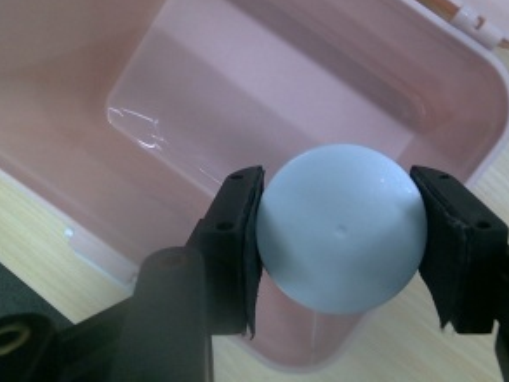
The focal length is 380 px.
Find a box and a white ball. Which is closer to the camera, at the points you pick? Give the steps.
Box: pixel (136, 80), depth ≈ 28.1 cm
White ball: pixel (341, 224), depth ≈ 8.6 cm
Comparison: 8.6 < 28.1
Closer: white ball
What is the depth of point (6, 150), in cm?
17.8
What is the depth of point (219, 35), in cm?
27.4
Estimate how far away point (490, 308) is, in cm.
7.6
